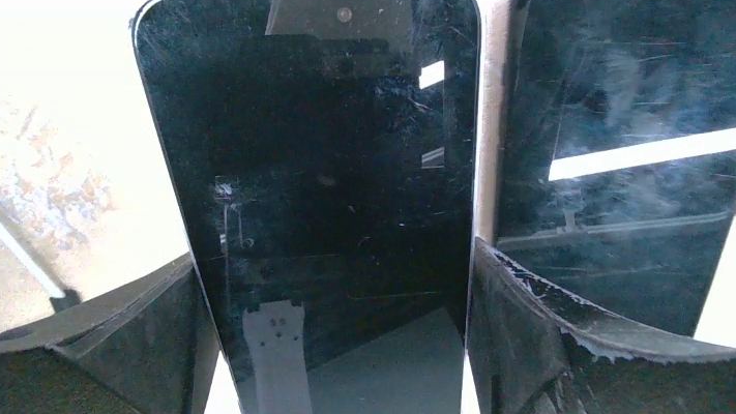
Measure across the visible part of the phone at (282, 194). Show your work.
Actual span: about 7.1 cm
Edge pixels: (177, 195), (471, 193)
Apparent span = sqrt((471 - 177)^2 + (195 - 193)^2) = 294 px
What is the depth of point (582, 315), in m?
0.08
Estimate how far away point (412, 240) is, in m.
0.11
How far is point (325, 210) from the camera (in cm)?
10.9
